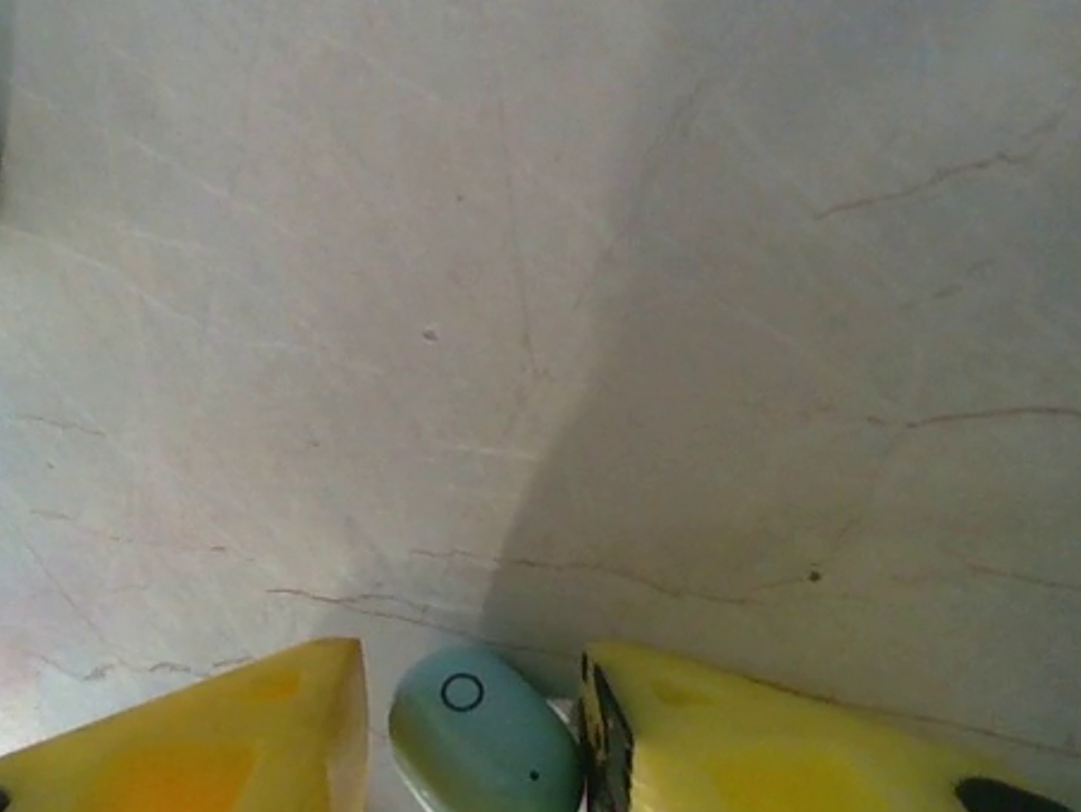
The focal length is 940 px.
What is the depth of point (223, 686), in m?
0.08
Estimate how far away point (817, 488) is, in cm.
7.1
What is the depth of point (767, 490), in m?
0.07
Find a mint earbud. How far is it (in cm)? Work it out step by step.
Pixel: (485, 751)
Endpoints: (424, 806), (550, 707)
Size in the image = sqrt((550 - 424)**2 + (806 - 707)**2) = 160 px
True size ~ 1.5 cm
Distance = focal length * true size / size in the image = 940 * 1.5 / 160 = 8.8 cm
